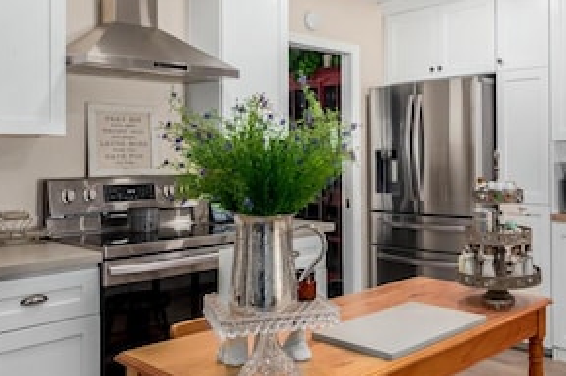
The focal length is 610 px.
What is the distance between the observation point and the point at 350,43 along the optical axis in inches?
172

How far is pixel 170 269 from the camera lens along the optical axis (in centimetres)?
275

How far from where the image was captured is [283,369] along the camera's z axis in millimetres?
1438

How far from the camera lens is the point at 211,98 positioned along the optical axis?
11.3 feet

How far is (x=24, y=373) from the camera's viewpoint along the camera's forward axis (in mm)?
2501

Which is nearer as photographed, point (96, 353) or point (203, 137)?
point (203, 137)

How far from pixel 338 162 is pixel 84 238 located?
6.24ft

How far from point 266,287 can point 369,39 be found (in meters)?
3.44

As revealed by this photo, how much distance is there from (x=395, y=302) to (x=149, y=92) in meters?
1.94

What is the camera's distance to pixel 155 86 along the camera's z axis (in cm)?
344

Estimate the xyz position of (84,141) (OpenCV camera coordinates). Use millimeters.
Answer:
(-949, -242, 3224)

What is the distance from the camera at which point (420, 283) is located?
94.3 inches

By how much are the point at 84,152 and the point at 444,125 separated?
2205 mm

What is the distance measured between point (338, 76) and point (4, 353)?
9.30 feet

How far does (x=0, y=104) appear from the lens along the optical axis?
2.70 metres

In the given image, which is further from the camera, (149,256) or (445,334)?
(149,256)

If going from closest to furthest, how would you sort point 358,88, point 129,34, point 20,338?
point 20,338, point 129,34, point 358,88

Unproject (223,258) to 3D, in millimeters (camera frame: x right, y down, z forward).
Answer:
(-243, 305, 2810)

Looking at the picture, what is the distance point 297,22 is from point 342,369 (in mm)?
2944

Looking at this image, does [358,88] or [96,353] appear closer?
[96,353]

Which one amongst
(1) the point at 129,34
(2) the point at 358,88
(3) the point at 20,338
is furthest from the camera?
(2) the point at 358,88

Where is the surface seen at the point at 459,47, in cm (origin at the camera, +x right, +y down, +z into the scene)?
(125, -99, 409)

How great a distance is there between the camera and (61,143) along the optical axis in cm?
315
